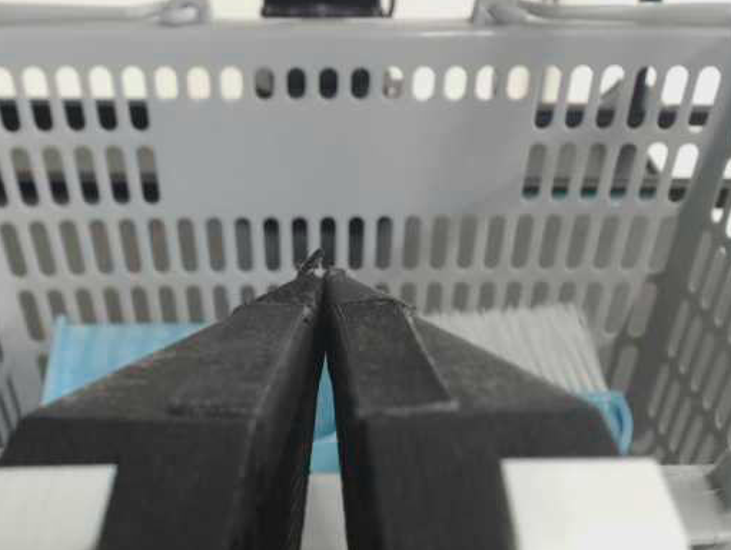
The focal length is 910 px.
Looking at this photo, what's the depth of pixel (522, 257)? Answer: 54 centimeters.
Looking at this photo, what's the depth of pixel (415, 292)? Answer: 54 centimeters.
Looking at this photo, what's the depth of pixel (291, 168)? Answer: 49 centimeters.
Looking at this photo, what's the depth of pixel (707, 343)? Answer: 49 centimeters.
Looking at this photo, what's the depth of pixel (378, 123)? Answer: 48 centimeters.
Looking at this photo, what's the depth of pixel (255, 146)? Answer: 48 centimeters.
